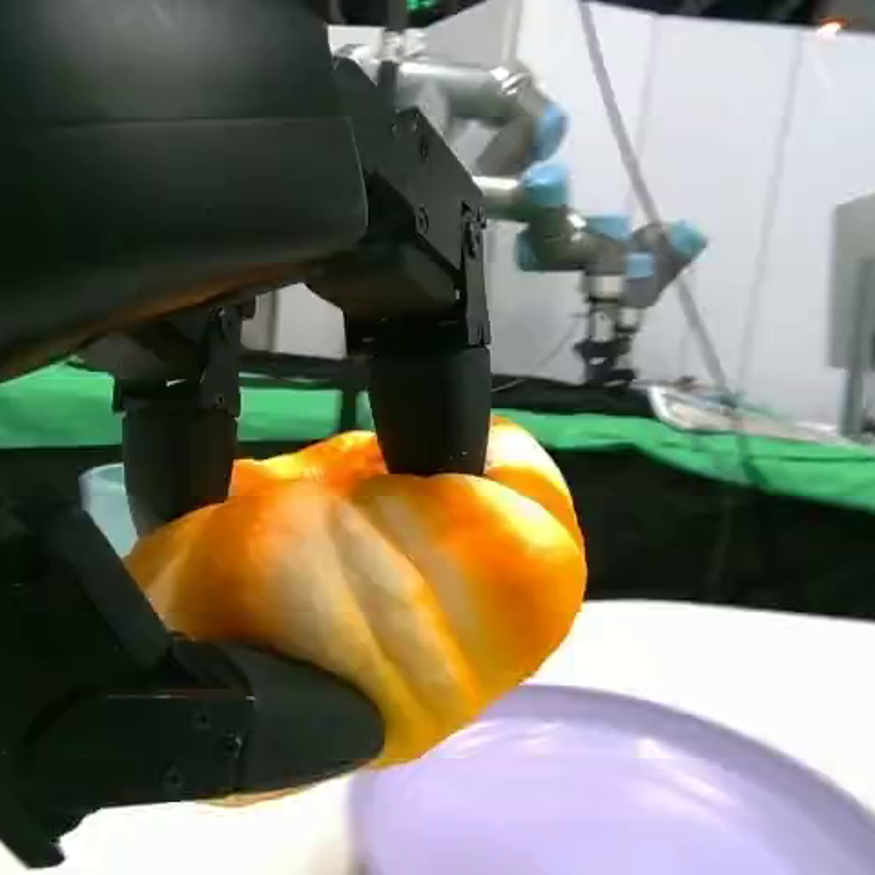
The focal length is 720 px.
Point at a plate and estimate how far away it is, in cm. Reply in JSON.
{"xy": [644, 802], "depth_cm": 29.4}
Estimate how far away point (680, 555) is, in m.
0.80
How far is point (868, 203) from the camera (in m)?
1.34
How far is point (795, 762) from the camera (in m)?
0.29
